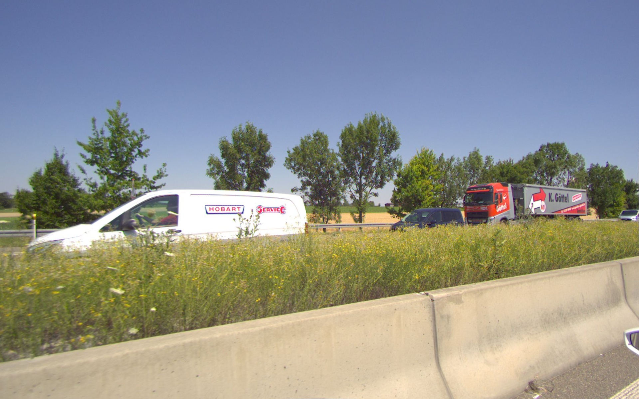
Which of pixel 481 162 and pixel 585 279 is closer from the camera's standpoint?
pixel 585 279

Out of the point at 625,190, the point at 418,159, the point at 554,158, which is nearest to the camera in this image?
the point at 418,159

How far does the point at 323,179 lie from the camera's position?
27.4 m

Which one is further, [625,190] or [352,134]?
[625,190]

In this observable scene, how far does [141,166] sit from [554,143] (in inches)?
2008

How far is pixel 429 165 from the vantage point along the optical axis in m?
34.4

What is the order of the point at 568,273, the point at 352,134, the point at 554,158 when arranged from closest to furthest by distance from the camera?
the point at 568,273, the point at 352,134, the point at 554,158

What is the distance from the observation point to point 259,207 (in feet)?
22.5

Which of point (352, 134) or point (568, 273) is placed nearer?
point (568, 273)

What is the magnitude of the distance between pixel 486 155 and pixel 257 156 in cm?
2766

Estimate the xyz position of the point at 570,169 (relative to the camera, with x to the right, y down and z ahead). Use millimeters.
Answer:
(35147, -4362, 46393)

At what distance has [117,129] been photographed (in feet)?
67.4

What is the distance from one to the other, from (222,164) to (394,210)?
60.4 ft

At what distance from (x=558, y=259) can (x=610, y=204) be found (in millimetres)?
72245

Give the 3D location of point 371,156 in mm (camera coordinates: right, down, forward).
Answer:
(4776, -4197, 31352)

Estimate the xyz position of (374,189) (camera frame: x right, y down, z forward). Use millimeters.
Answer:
(5086, -1118, 31406)

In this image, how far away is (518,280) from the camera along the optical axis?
312cm

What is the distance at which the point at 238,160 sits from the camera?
25.6 m

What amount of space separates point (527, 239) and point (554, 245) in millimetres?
377

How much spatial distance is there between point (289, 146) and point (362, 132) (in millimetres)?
6593

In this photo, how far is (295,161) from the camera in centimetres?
2956

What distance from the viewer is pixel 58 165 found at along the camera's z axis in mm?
19280

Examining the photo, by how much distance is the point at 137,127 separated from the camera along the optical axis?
2130 cm
